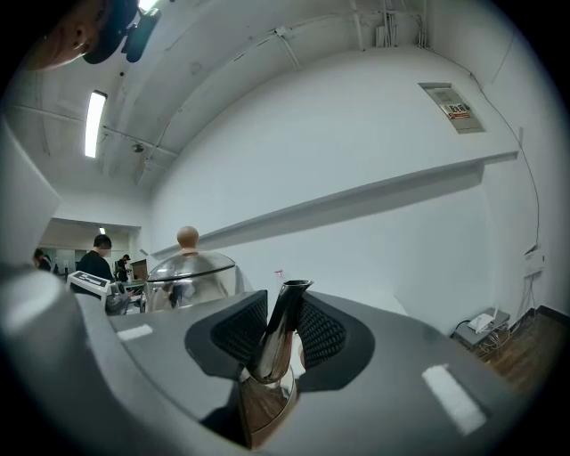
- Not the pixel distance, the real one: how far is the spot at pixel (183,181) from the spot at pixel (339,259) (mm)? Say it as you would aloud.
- two thousand twenty-one millimetres
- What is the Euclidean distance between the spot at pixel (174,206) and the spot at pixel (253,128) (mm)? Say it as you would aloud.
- one thousand five hundred thirty-three millimetres
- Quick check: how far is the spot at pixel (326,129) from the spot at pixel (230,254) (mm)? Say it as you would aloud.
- one thousand two hundred eighty-nine millimetres
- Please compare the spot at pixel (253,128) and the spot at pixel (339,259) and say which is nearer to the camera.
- the spot at pixel (339,259)
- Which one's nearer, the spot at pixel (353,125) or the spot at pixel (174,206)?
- the spot at pixel (353,125)
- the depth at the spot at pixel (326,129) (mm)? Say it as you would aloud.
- seven hundred forty-six millimetres
